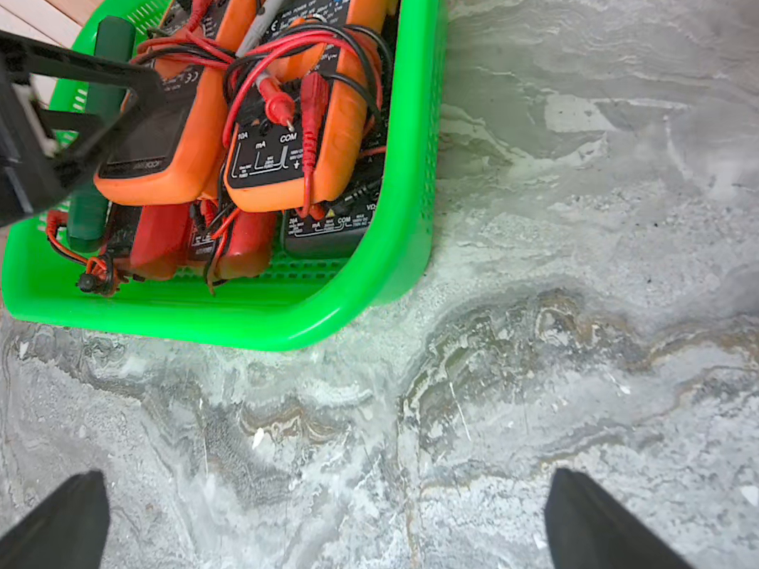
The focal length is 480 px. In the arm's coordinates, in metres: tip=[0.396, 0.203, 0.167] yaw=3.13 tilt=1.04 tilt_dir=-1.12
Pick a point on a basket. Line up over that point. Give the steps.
Basket: at (193, 320)
Where the gripper would land: (550, 481)
Error right in the image ~ -0.122 m
Error up in the image ~ 0.063 m
Image right, in the arm's axes = (cos(yaw), sin(yaw)) = (cos(3.13), sin(3.13)) = (-1.000, 0.012)
Image up, in the arm's axes = (-sin(yaw), cos(yaw)) = (-0.012, -1.000)
Move = error right * image right + error up * image up = -0.122 * (-1.000, 0.012) + 0.063 * (-0.012, -1.000) = (0.121, -0.064) m
Target = tip + move = (0.396, 0.203) + (0.121, -0.064) = (0.517, 0.139) m
Distance to move = sqrt(0.121**2 + (-0.064)**2) = 0.137 m
Lined up before moving (within 0.02 m)? 0.137 >= 0.02, so no
